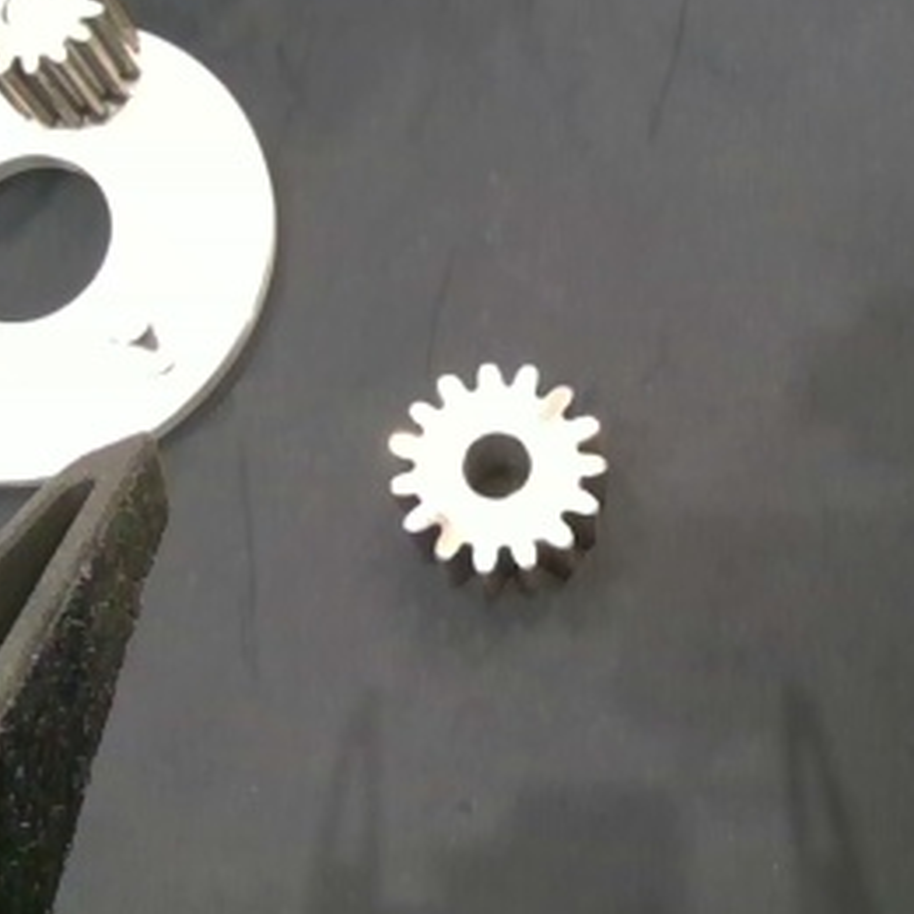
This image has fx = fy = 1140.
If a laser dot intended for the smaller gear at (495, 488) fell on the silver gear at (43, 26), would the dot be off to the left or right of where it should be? Left.
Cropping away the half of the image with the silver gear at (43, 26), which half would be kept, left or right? Right.
